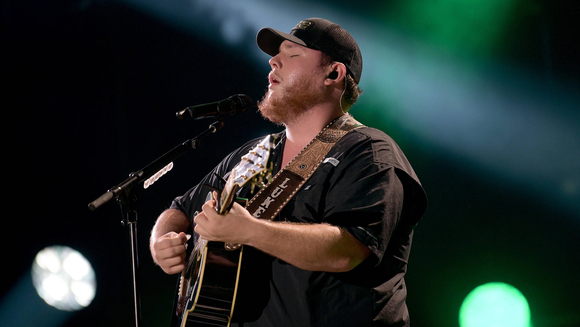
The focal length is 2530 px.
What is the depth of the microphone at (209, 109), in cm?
593.1
